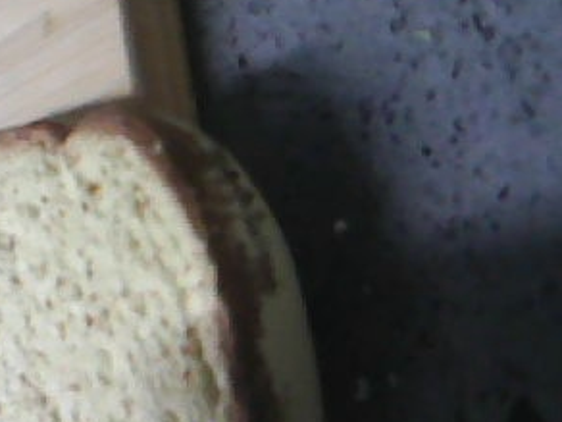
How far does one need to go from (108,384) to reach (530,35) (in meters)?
0.084

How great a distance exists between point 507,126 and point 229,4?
0.205 ft

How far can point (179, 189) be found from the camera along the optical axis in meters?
0.142

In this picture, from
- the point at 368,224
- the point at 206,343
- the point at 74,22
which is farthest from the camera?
the point at 74,22

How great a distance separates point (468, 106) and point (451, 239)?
0.021 m

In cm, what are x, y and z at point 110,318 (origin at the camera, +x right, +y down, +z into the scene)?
(-2.8, 1.8, 15.3)

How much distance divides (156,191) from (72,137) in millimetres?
23

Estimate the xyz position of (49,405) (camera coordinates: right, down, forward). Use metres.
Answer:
(-0.042, 0.035, 0.166)

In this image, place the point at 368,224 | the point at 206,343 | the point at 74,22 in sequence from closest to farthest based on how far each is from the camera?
the point at 206,343
the point at 368,224
the point at 74,22

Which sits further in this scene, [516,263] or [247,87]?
[247,87]

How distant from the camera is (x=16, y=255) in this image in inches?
6.74

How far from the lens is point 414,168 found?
0.156m

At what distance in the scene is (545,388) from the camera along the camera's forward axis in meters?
0.142

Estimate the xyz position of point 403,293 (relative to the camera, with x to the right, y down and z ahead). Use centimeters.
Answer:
(2.0, 1.4, 15.7)

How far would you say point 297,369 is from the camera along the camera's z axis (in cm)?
14.0

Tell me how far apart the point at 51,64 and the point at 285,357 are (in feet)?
0.294

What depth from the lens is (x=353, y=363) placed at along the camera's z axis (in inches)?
6.46

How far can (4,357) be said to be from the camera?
0.575 feet

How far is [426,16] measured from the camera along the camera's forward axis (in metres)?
0.155

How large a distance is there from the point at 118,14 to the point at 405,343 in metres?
0.080

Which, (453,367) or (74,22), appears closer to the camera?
(453,367)

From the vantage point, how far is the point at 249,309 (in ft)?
0.449

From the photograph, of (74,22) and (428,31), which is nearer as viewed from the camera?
(428,31)
